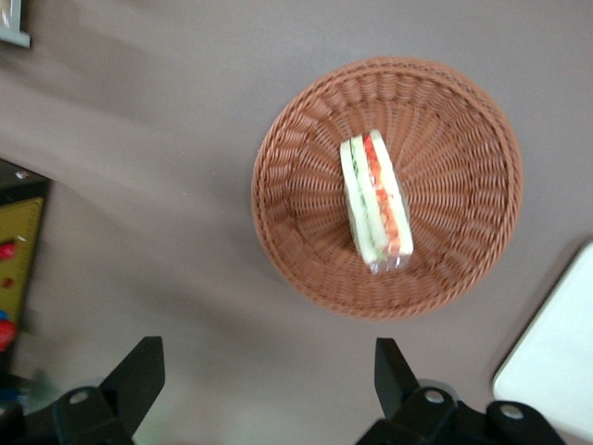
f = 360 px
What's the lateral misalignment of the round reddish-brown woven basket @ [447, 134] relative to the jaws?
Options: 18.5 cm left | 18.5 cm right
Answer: 18.5 cm right
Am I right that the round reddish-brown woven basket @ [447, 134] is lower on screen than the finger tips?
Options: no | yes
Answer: no
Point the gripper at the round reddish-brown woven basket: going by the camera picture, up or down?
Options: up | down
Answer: up
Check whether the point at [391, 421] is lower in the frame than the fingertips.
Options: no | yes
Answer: yes
